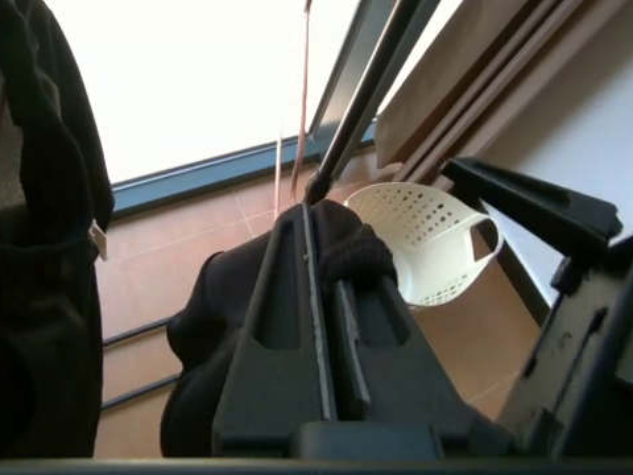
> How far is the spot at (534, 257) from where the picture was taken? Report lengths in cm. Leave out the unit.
139.1
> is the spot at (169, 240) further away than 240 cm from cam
no
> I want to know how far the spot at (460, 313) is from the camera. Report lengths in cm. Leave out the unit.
143.0
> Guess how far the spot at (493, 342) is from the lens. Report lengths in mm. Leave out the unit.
1414
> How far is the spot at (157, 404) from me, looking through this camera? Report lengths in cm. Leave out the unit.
112.6
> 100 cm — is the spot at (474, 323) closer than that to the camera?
no
